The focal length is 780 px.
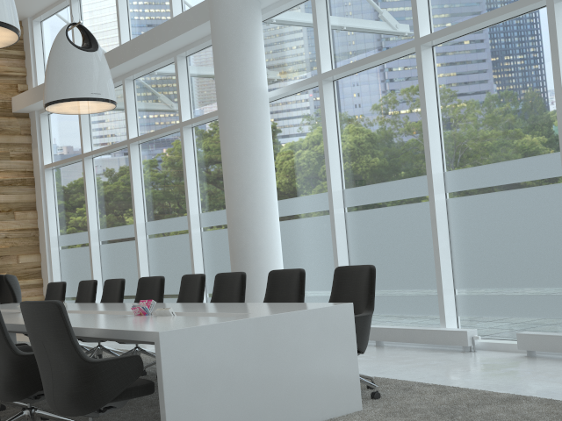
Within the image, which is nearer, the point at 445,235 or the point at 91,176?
the point at 445,235

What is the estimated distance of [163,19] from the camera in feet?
40.7

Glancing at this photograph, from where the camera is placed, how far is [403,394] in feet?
18.5

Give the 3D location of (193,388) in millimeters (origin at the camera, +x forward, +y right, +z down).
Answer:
(4416, -499, 1016)

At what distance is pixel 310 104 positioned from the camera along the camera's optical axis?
386 inches

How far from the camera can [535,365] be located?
6.46m

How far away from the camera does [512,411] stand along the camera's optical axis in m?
4.82

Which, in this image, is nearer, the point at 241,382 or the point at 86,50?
the point at 241,382

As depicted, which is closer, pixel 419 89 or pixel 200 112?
pixel 419 89

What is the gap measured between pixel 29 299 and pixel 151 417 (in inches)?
407

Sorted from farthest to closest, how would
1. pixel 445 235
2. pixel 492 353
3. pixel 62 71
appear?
pixel 62 71 → pixel 445 235 → pixel 492 353

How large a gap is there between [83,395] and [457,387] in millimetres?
2837

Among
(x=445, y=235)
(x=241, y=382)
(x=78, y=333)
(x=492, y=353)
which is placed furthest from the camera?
(x=445, y=235)

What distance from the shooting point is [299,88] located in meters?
9.71

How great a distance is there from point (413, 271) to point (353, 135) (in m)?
1.80

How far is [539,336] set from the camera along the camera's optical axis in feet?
22.2

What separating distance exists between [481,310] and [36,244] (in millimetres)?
10231

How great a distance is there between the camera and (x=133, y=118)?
13085 mm

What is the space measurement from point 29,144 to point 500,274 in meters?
10.8

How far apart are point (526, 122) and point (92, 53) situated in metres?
5.10

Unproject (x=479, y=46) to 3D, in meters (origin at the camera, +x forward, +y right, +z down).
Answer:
(7.67, 1.94, -1.61)

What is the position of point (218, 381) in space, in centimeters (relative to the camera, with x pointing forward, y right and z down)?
(452, -37, 100)

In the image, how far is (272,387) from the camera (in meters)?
4.76
